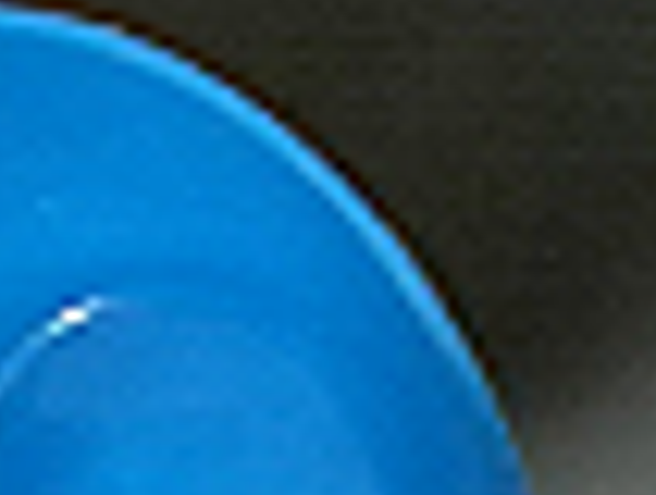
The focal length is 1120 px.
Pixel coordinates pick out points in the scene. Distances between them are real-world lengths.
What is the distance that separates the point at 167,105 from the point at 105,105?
0.041 feet

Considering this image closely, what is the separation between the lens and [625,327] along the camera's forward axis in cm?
39.8

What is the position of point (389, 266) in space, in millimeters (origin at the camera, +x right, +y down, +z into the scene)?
(8, 2, 138)

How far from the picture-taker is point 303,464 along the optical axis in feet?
0.574

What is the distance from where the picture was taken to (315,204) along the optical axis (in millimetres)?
143

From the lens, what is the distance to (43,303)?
0.639ft

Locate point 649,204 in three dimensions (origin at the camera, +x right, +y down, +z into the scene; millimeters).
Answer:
(116, -16, 400)

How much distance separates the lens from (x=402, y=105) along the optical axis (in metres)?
0.437

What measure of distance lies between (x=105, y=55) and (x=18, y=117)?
0.082 ft

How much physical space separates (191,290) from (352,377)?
3.5 cm

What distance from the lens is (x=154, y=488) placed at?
0.187m

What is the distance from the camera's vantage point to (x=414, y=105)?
1.429 feet

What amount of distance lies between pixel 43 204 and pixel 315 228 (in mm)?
54

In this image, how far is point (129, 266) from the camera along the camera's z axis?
18.6 centimetres

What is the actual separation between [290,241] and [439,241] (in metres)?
0.272

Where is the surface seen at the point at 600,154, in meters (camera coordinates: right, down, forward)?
(0.100, -0.034, 0.408)

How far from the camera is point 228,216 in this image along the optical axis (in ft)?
0.546

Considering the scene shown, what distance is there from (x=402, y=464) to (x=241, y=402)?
32 mm
